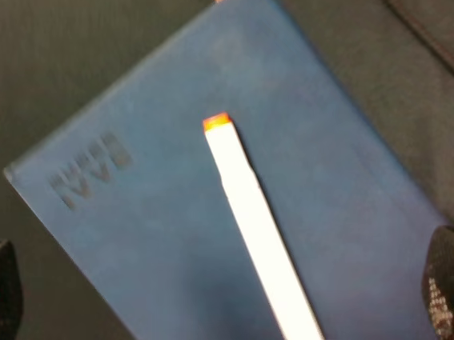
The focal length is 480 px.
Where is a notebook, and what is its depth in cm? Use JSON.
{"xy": [122, 183], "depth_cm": 23.9}
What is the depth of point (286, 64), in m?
0.231
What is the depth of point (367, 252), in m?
0.235
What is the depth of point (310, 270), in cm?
23.6
